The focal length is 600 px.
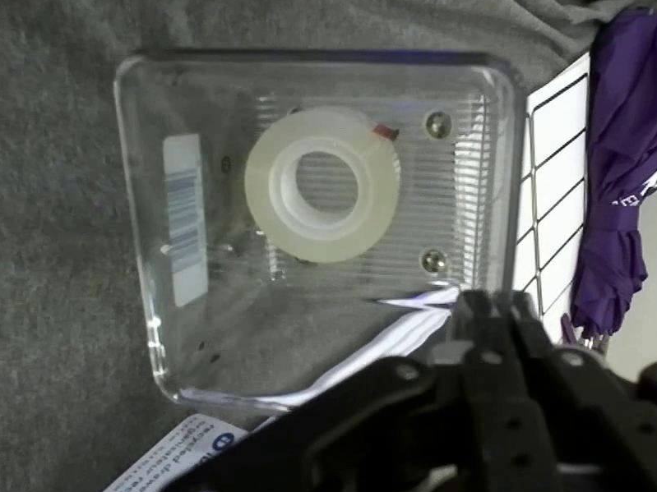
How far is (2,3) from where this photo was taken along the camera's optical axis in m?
0.213

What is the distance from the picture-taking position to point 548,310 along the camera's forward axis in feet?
1.901

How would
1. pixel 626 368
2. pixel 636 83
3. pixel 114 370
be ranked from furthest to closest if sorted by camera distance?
pixel 626 368 → pixel 636 83 → pixel 114 370

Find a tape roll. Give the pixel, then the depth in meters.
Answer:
(377, 208), 0.237 meters

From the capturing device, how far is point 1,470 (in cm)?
23.8

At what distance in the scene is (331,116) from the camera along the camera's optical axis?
9.15 inches

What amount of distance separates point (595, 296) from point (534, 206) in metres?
0.173

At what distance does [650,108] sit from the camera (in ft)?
1.780

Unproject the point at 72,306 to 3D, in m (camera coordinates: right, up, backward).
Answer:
(-0.099, -0.024, -0.246)

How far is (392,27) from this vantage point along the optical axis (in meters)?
0.340

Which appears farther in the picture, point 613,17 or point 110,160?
point 613,17

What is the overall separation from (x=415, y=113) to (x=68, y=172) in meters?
0.131

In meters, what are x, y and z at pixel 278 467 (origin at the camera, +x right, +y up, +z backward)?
(-0.008, -0.034, -0.092)

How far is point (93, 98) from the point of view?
9.35 inches

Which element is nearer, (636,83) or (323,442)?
(323,442)

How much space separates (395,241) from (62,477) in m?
0.167

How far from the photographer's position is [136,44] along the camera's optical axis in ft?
0.806

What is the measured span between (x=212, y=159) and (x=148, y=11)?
60 millimetres
